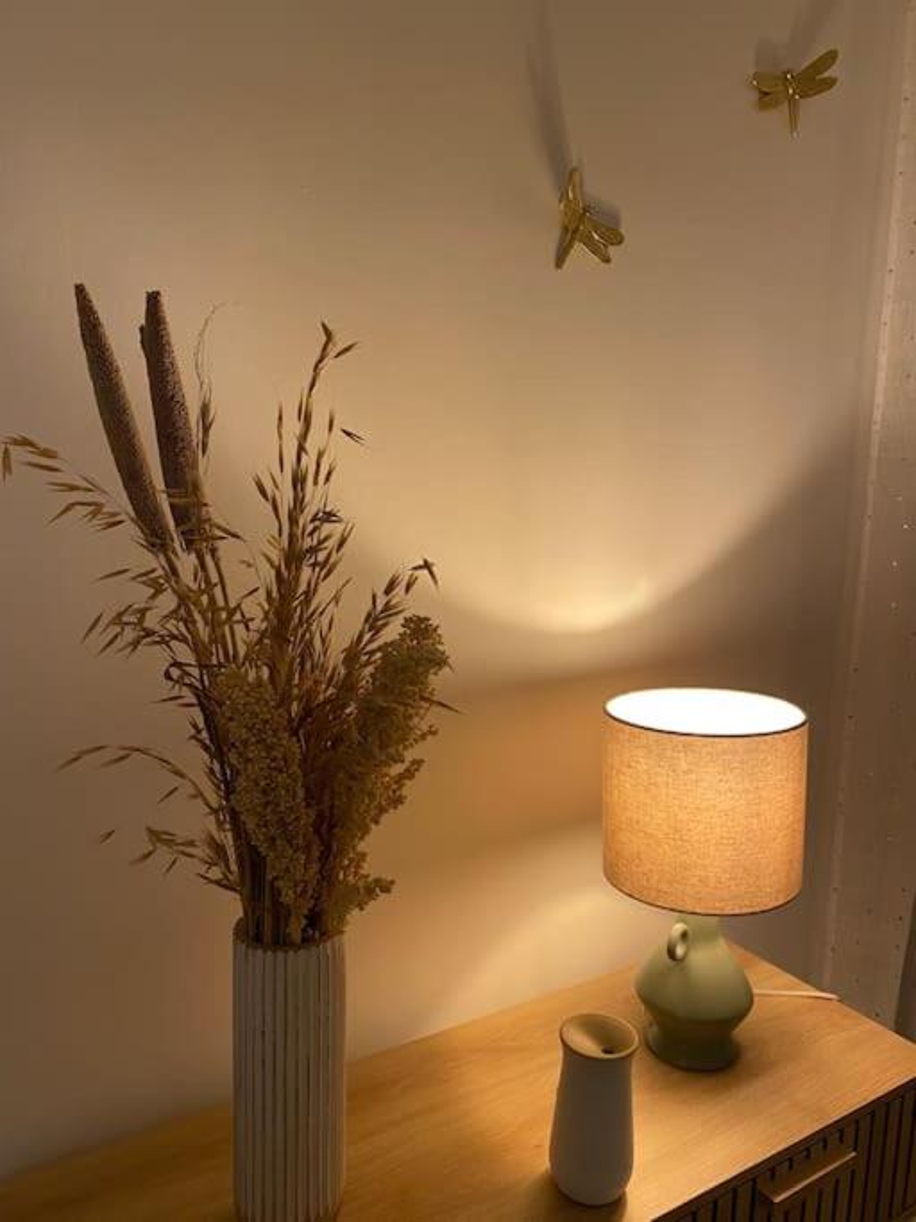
In camera coordinates, the small white ceramic jug has a depth of one hundred forty-three centimetres.
The photo places the table lamp at a depth of one hundred fifty-nine centimetres.
Relative to the camera, the olive green lamp base sits at a depth of one hundred sixty-two centimetres.
The range from the camera to the surface at 584,489 is one hundred seventy-four centimetres.
Seen from the camera, the small gold dragonfly ornament at 582,224 lies at a depth of one hundred sixty-six centimetres.
In this image, the depth of the surface at 178,144 is roughly one hundred forty-three centimetres.
The surface at 485,385 is at a depth of one hundred sixty-four centimetres.
